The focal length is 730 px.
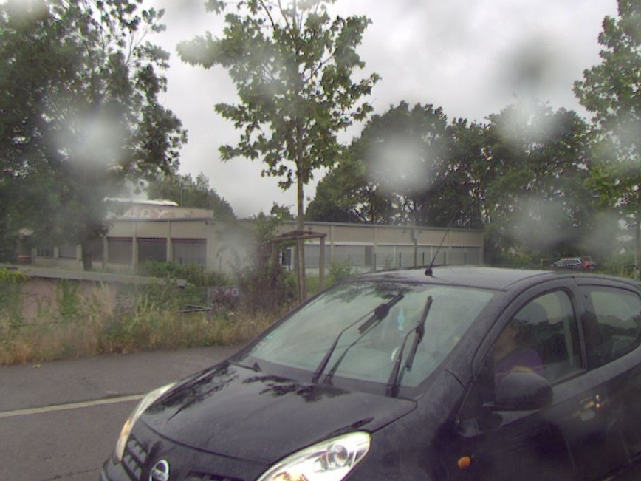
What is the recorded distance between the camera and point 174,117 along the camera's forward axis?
36.7m

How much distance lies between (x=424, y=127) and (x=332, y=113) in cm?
6239

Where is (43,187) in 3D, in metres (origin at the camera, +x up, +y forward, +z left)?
(2.16, 30.31, 11.65)

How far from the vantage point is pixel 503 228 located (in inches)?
2988

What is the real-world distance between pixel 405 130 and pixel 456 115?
564cm

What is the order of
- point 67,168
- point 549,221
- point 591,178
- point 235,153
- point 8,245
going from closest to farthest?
point 235,153 → point 591,178 → point 67,168 → point 8,245 → point 549,221

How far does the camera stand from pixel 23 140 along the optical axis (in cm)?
3216

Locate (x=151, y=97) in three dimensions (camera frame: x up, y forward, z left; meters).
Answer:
(7.07, 37.49, 8.72)

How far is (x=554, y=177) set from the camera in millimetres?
64933

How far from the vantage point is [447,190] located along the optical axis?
70734 mm

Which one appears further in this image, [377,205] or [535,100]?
[377,205]

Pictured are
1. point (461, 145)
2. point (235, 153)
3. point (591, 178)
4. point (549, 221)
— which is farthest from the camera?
point (461, 145)

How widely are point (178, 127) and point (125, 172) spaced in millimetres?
4862

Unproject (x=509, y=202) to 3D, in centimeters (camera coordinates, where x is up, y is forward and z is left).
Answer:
(373, 7636, -1921)

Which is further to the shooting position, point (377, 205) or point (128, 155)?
point (377, 205)

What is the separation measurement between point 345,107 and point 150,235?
4094cm

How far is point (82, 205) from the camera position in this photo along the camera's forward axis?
105 feet

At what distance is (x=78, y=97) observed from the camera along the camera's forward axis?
109 feet

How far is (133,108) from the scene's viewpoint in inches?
1468

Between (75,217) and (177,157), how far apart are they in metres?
7.33

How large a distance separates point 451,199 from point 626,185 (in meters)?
51.2

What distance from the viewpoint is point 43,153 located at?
32263mm

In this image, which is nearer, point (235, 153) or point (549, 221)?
point (235, 153)
